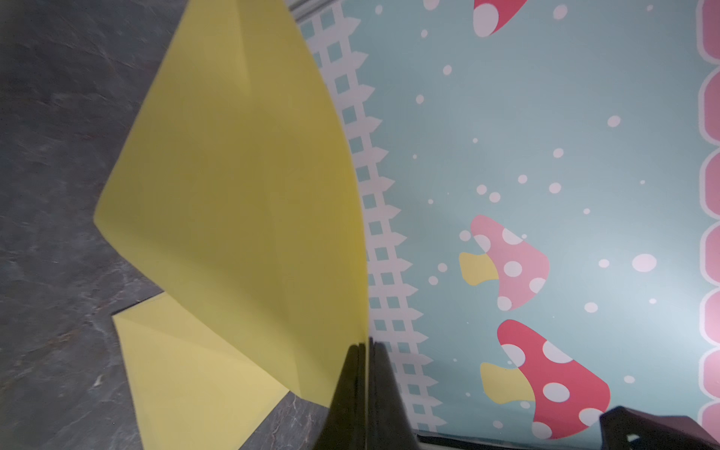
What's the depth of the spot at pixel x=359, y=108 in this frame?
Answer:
53.2 centimetres
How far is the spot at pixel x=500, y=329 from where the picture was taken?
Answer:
54.2 centimetres
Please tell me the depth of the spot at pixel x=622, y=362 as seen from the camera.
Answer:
47.7 centimetres
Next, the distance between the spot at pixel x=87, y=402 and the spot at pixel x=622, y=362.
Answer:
77.1 centimetres
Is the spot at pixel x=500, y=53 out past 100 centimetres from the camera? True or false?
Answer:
false
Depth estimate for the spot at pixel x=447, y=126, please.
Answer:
48.2 centimetres
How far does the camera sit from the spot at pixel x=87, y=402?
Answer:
19.5 centimetres
